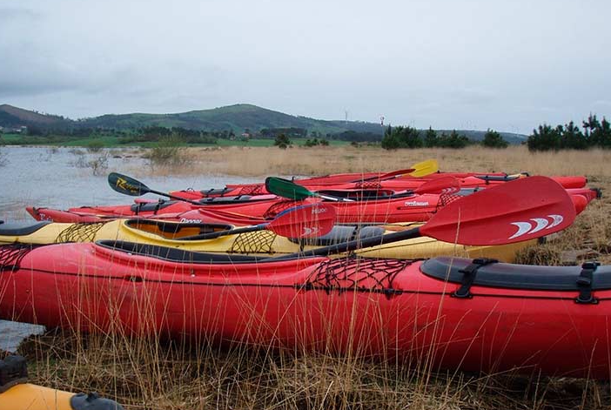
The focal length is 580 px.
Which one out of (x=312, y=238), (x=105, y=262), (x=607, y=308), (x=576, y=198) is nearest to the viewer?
(x=607, y=308)

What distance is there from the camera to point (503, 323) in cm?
244

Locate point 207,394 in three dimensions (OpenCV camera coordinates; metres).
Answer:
(-0.45, 0.88, 2.70)

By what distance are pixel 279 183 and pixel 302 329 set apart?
7.24ft

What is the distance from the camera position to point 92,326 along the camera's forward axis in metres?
3.19

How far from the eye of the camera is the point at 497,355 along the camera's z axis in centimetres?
250

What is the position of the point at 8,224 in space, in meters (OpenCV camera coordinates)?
(-2.50, 0.16, 4.93)

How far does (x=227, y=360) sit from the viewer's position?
2946 mm

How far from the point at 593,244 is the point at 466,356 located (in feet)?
10.8

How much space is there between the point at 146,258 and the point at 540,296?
2.08m

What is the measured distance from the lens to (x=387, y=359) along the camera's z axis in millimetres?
2663

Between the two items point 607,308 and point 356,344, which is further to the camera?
point 356,344

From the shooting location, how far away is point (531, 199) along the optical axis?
113 inches

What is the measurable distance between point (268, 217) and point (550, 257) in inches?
101

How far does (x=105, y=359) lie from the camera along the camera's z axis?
3.03 meters

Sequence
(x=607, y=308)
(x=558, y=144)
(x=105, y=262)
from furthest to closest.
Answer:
(x=558, y=144), (x=105, y=262), (x=607, y=308)

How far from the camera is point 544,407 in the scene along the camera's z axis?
249 centimetres

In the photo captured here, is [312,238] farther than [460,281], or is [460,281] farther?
[312,238]

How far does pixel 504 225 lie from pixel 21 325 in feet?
10.5

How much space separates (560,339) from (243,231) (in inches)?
106

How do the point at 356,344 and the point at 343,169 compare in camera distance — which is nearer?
the point at 356,344

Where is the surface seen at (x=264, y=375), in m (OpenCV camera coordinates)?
(-0.20, 0.84, 2.85)

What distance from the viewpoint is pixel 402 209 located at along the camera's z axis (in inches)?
237
